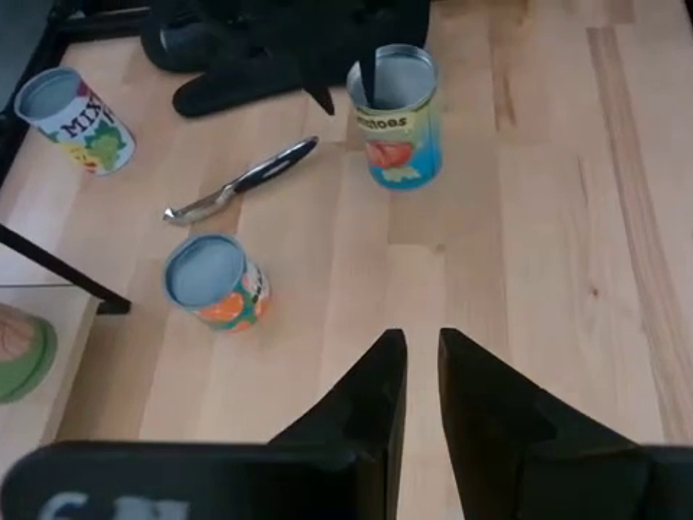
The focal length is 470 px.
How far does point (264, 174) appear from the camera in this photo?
442 millimetres

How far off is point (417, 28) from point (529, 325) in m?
0.298

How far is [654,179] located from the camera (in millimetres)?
368

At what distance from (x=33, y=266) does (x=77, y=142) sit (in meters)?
0.127

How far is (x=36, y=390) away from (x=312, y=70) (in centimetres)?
30.4

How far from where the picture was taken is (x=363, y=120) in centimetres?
35.4

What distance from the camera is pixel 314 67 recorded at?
0.314 m

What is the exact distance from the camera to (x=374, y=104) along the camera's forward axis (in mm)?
354

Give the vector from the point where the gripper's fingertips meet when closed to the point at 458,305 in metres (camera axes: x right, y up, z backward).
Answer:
(0.070, -0.015, -0.249)

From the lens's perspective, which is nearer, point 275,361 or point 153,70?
point 275,361

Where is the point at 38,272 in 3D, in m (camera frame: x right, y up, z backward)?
(-0.294, -0.012, -0.461)

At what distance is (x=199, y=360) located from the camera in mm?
385

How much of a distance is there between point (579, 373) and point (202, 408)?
0.920 feet

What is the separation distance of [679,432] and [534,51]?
363 mm

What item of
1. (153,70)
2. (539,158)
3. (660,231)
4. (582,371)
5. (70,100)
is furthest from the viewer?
(153,70)

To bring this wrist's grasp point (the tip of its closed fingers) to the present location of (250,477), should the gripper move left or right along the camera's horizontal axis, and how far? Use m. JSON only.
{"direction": "left", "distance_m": 0.024}

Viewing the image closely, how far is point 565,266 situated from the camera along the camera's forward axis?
35.2 cm

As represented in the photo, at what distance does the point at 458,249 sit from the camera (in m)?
0.378

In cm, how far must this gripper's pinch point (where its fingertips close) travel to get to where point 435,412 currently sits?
24.0

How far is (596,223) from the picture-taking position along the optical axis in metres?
0.362

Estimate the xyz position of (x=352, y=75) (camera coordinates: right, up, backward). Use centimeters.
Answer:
(0.5, 13.8, -35.2)

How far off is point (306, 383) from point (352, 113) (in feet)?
0.876

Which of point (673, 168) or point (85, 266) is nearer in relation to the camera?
point (673, 168)

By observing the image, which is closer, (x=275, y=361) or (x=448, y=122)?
(x=275, y=361)

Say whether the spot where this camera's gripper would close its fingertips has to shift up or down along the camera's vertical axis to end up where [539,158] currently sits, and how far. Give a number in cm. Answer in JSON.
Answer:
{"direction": "up", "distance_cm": 10.9}

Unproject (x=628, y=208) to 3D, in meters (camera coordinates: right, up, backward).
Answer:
(0.227, 0.041, -0.361)

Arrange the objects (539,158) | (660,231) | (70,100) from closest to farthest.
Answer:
(660,231)
(539,158)
(70,100)
